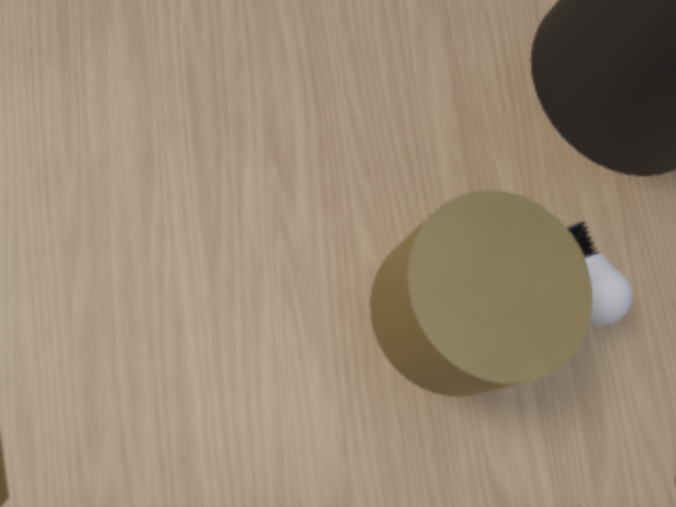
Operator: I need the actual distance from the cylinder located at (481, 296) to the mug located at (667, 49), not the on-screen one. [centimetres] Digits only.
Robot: 9.1
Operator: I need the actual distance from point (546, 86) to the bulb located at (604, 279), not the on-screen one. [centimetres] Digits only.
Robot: 7.6
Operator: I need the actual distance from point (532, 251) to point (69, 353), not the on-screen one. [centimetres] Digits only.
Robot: 13.7
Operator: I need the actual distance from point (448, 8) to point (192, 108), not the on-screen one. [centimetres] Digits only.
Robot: 10.5
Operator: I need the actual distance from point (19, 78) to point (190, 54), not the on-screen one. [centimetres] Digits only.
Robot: 5.4
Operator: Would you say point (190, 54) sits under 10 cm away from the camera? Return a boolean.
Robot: false
